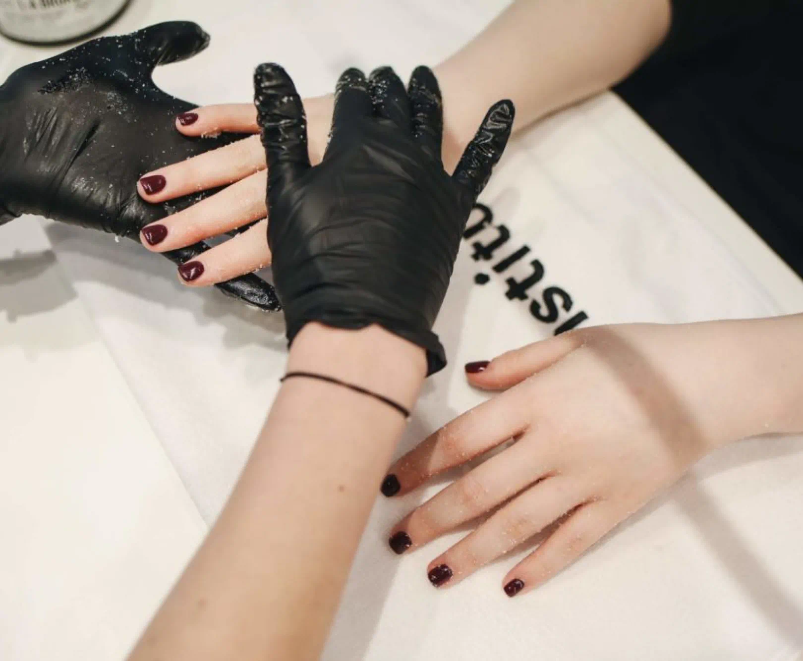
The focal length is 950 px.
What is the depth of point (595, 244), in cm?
65.2
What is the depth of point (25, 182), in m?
0.555
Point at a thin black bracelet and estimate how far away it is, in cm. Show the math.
Position in the image: (349, 386)
Endpoints: (288, 372), (409, 412)
Apparent size = √((409 − 288)² + (412 − 372)²) = 127 px
True size ≈ 6.4 cm
Depth = focal length × true size ÷ apparent size = 950 × 6.4 ÷ 127 = 47.9 cm
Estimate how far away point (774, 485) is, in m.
0.573
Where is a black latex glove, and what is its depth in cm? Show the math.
Position in the image: (369, 201)
Endpoints: (366, 324), (378, 69)
Apparent size = √((378 − 366)² + (324 − 69)²) = 255 px
True size ≈ 13.6 cm
Depth = focal length × true size ÷ apparent size = 950 × 13.6 ÷ 255 = 50.7 cm
